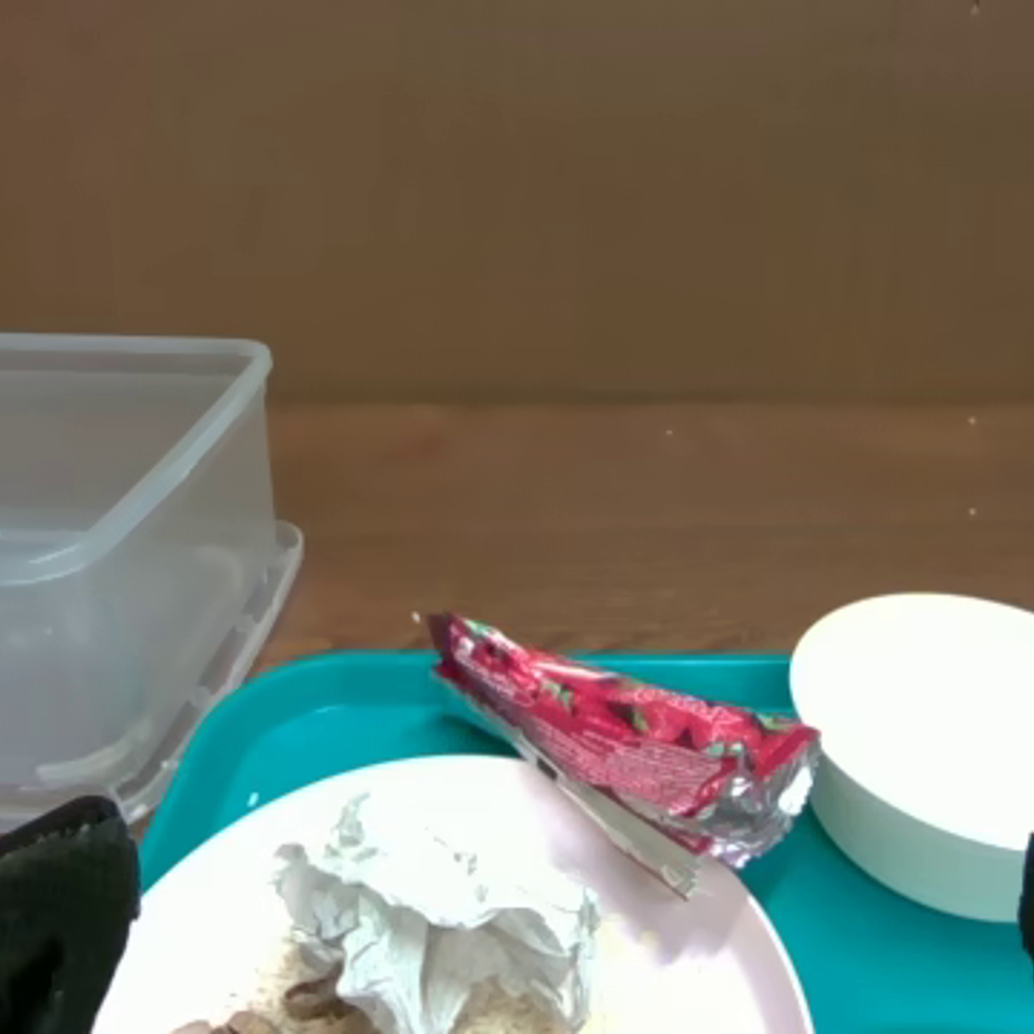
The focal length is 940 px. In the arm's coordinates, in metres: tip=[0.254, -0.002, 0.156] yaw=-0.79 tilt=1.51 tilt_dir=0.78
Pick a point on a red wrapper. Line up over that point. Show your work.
Red wrapper: at (705, 765)
Going straight down, the gripper lands: below the picture
Error right in the picture ≈ 0.037 m
Error up in the picture ≈ 0.124 m
Picture right, in the arm's axes = (cos(yaw), sin(yaw)) = (cos(-0.79), sin(-0.79)) = (0.704, -0.710)
Picture up, in the arm's axes = (-sin(yaw), cos(yaw)) = (0.710, 0.704)
Move = error right · picture right + error up · picture up = 0.037 · (0.704, -0.710) + 0.124 · (0.710, 0.704) = (0.114, 0.061) m
New position = tip + move = (0.254, -0.002) + (0.114, 0.061) = (0.368, 0.059) m
Length of the move = √(0.114² + 0.061²) = 0.129 m
Lined up before moving (within 0.02 m)? 0.129 ≥ 0.02, so no
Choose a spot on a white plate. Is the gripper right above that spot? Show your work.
White plate: at (699, 975)
Going straight down, the gripper lands: below the picture
Error right in the picture ≈ 0.036 m
Error up in the picture ≈ 0.092 m
Picture right, in the arm's axes = (cos(yaw), sin(yaw)) = (cos(-0.79), sin(-0.79)) = (0.704, -0.710)
Picture up, in the arm's axes = (-sin(yaw), cos(yaw)) = (0.710, 0.704)
Move = error right · picture right + error up · picture up = 0.036 · (0.704, -0.710) + 0.092 · (0.710, 0.704) = (0.091, 0.039) m
New position = tip + move = (0.254, -0.002) + (0.091, 0.039) = (0.345, 0.037) m
Length of the move = √(0.091² + 0.039²) = 0.099 m
Lined up (within 0.02 m)? 0.099 ≥ 0.02, so no
